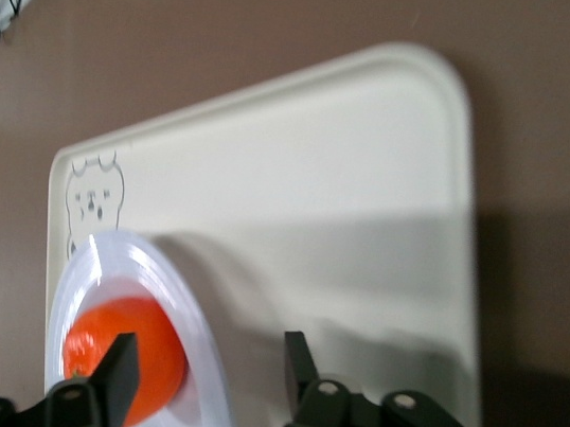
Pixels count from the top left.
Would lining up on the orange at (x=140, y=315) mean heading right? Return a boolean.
false

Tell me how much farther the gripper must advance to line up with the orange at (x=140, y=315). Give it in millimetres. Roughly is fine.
56

